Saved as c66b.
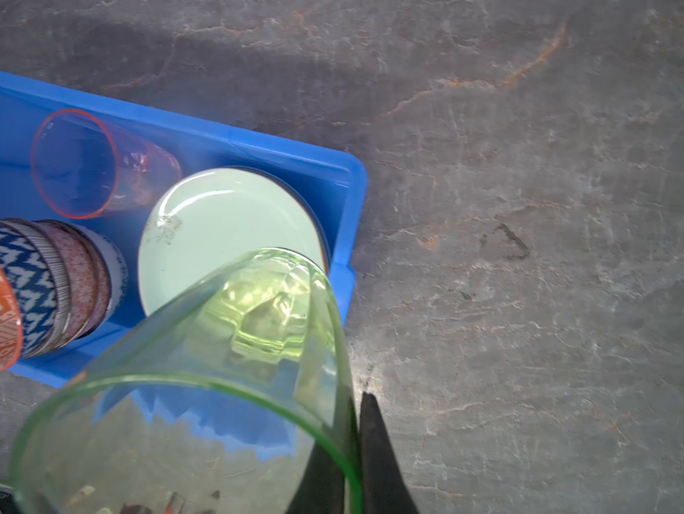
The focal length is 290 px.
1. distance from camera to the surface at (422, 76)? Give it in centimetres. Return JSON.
{"estimate_cm": 28}
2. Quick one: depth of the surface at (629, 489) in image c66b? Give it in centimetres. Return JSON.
{"estimate_cm": 30}
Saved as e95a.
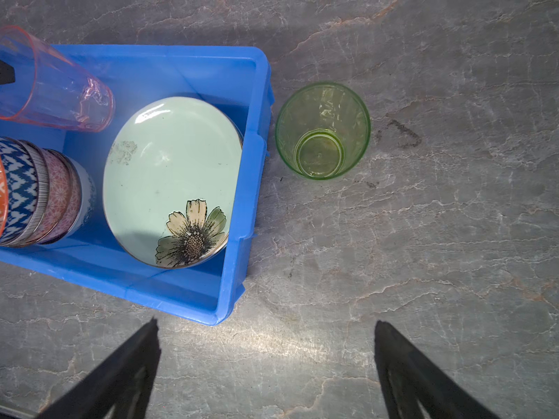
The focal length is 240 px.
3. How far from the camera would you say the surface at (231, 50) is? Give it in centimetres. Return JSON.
{"estimate_cm": 22}
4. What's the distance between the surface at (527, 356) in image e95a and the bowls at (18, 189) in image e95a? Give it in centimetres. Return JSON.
{"estimate_cm": 54}
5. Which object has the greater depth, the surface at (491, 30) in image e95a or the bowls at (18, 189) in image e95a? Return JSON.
{"estimate": "surface at (491, 30) in image e95a"}
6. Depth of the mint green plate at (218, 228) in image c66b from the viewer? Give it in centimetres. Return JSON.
{"estimate_cm": 30}
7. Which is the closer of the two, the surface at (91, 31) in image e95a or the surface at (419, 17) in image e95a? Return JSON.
{"estimate": "surface at (419, 17) in image e95a"}
